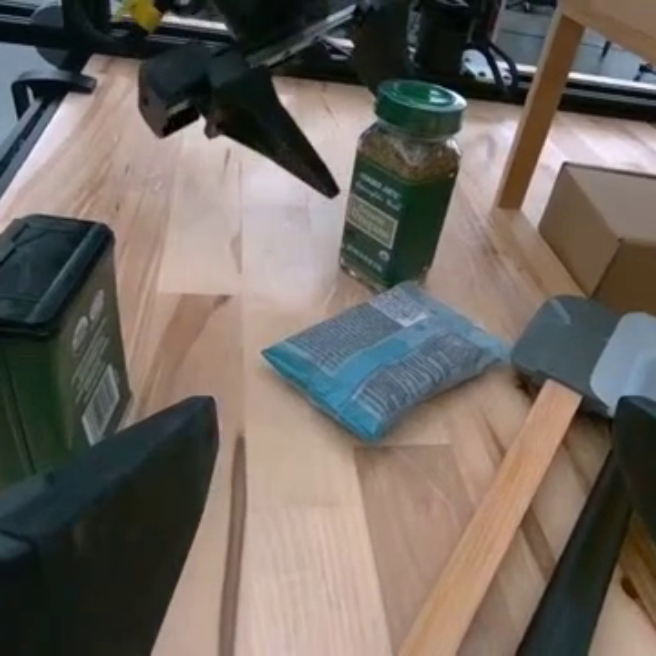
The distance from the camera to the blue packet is 26 cm.
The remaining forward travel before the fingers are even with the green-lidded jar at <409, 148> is 20 cm.
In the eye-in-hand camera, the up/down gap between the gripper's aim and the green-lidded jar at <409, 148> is 4 cm up.
